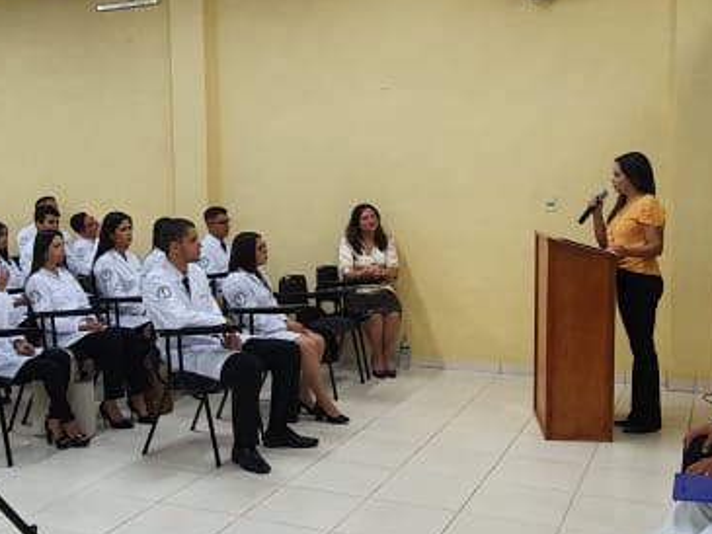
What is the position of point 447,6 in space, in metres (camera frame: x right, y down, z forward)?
(0.60, -1.80, 6.32)

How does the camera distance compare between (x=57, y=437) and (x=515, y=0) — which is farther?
(x=515, y=0)

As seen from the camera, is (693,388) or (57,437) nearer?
(57,437)

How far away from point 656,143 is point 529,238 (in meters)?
1.01

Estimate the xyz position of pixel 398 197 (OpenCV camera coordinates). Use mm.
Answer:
(282, -505, 6628)

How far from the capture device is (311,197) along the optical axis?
689 centimetres

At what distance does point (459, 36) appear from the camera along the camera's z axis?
6.31 m

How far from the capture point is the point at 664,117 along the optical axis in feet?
19.4

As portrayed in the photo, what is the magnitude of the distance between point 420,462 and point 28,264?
4.15 meters

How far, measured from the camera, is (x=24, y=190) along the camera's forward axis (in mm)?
7897

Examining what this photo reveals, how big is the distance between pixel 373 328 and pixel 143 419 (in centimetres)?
186

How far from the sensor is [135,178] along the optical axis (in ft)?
24.4

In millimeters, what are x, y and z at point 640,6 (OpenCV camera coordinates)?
(1769, -1646, 5870)

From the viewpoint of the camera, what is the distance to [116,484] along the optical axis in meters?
4.19

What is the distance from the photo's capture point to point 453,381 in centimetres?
631

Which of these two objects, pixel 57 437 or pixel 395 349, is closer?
pixel 57 437

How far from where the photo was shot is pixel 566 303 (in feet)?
15.7

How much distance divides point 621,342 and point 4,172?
213 inches

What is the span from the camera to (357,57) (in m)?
6.60

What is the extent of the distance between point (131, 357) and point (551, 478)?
240 cm

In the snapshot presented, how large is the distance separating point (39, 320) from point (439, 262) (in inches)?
113
